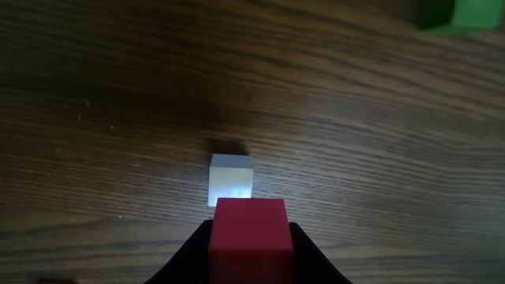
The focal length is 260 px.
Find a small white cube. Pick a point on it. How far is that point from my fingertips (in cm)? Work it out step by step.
Where the fingertips would meet: pixel (247, 237), depth ≈ 9.6 cm
Small white cube: pixel (230, 181), depth ≈ 15.1 cm
Forward = object depth - fingertip depth = 15.1 - 9.6 = 5.5 cm
Right of the fingertips ≈ -1.0 cm
Down from the fingertips ≈ -1.3 cm
Straight-line distance = sqrt(forward^2 + right^2 + down^2) = sqrt(5.5^2 + (-1.0)^2 + (-1.3)^2) = 5.7 cm
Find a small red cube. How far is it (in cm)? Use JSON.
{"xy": [250, 225], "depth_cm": 8.4}
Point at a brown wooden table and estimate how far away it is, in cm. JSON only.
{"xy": [95, 95], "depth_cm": 15.9}
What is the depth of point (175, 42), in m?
0.15
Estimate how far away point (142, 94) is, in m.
0.16
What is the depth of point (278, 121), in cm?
17.0
